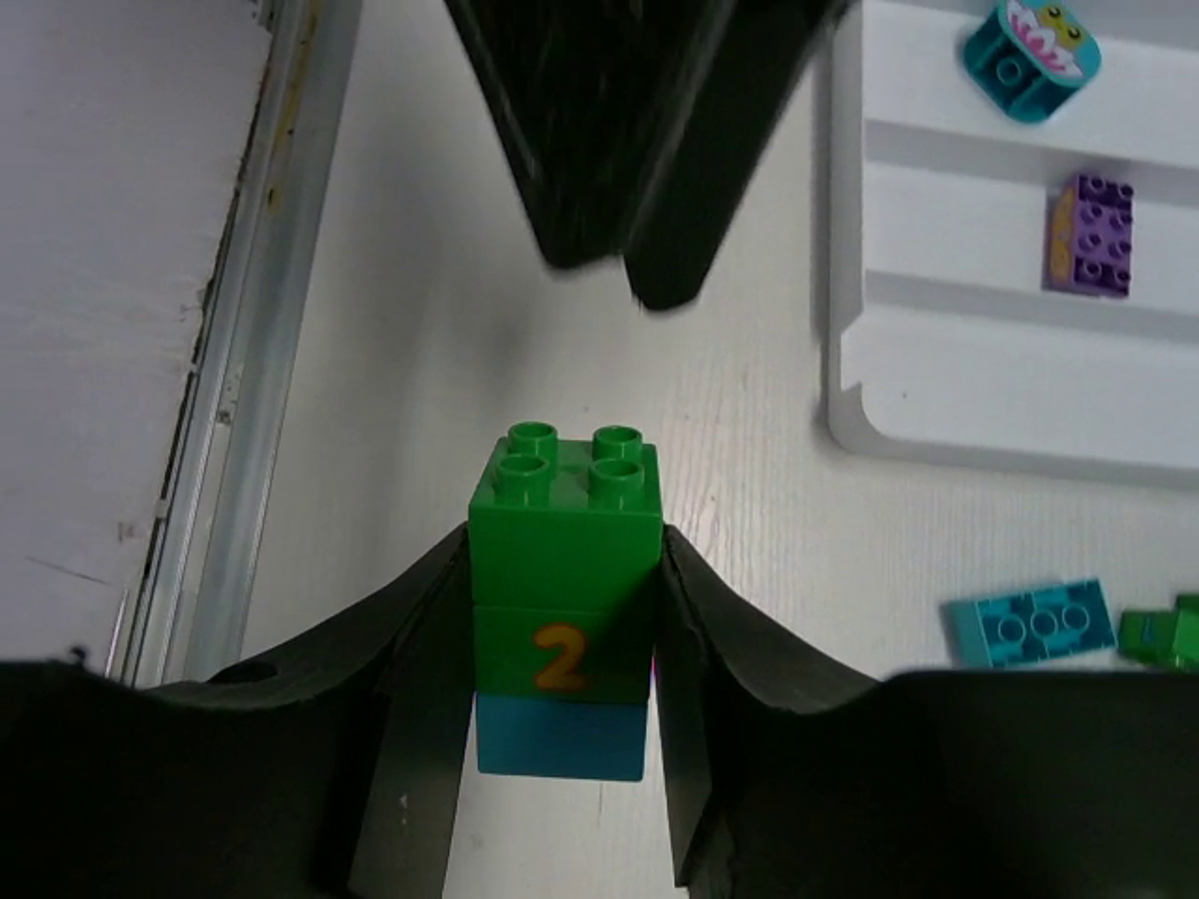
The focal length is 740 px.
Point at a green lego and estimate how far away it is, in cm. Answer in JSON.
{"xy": [564, 523], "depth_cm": 11.9}
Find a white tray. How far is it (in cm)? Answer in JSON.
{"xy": [963, 364], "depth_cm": 36.7}
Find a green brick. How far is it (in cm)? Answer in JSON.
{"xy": [527, 647], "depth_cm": 13.1}
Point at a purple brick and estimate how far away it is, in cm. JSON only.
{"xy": [1093, 210], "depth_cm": 37.1}
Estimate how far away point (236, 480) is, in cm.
31.9
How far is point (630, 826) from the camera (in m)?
0.307
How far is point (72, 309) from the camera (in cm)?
32.0
